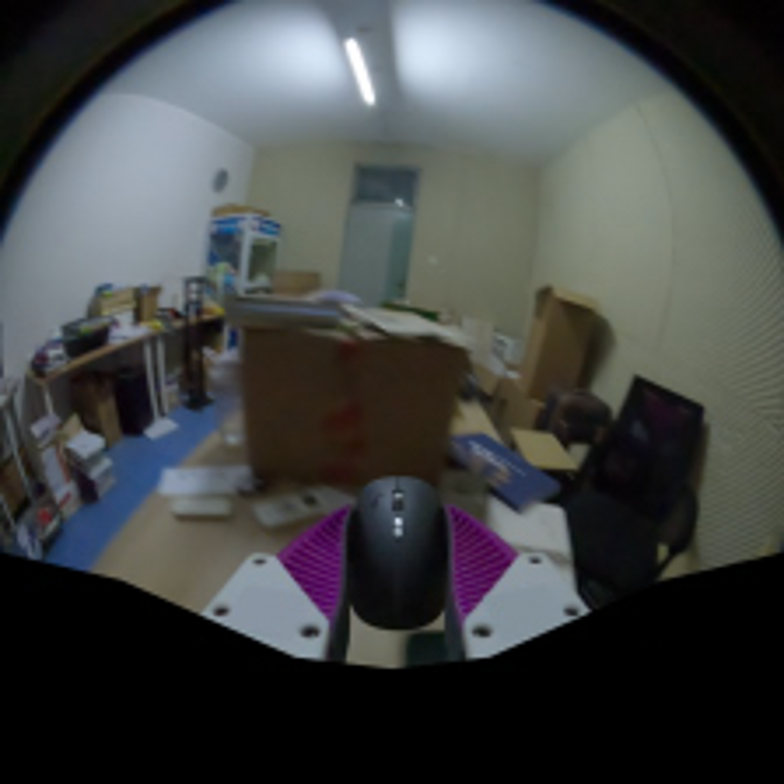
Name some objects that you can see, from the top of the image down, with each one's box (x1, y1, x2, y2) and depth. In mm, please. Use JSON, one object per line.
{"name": "door", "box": [340, 203, 413, 304], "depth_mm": 3400}
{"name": "large brown cardboard box", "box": [518, 287, 598, 399], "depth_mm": 1849}
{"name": "wooden desk", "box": [28, 315, 224, 413], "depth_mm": 1792}
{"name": "large brown cardboard box", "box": [242, 329, 469, 486], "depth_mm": 533}
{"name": "white box", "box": [494, 332, 522, 364], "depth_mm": 3156}
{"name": "black office chair", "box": [536, 388, 612, 448], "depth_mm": 1565}
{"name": "wooden desk", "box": [511, 427, 578, 472], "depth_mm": 1397}
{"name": "wooden desk", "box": [91, 434, 410, 668], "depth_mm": 323}

